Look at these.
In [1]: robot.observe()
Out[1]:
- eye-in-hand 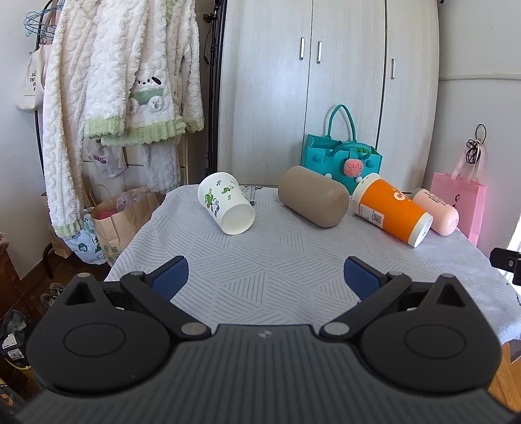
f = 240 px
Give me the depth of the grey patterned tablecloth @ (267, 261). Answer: 295 mm
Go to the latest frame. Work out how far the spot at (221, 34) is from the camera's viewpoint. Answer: 799 mm
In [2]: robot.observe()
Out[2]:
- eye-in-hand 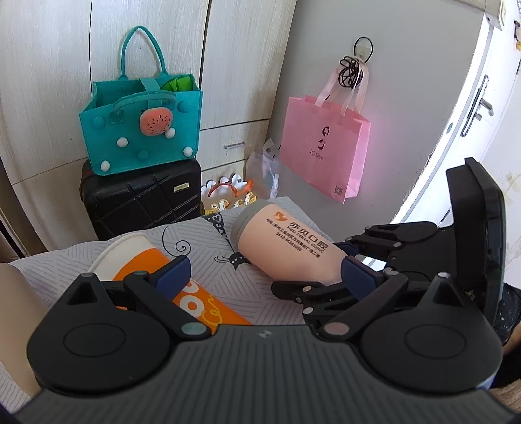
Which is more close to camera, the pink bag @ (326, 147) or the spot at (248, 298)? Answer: the spot at (248, 298)
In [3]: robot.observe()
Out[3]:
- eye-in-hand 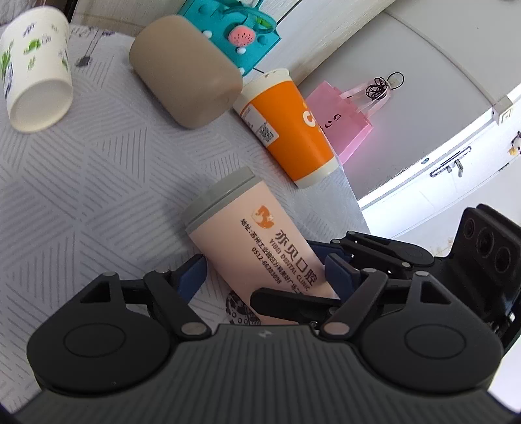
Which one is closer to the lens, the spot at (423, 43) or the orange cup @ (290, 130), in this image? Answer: the orange cup @ (290, 130)
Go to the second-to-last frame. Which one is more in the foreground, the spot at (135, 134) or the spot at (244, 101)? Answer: the spot at (135, 134)
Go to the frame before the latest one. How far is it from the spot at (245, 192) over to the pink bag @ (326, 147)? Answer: 425 mm
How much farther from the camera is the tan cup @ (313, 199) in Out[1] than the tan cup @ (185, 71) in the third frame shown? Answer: 191 mm
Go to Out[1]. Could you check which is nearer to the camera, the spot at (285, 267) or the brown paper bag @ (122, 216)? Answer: the spot at (285, 267)
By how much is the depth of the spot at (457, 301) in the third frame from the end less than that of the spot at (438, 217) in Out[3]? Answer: 1337 mm
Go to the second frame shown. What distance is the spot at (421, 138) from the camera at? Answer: 523 mm
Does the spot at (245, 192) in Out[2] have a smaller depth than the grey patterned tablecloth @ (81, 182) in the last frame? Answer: no
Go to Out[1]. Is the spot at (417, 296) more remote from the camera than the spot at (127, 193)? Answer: no
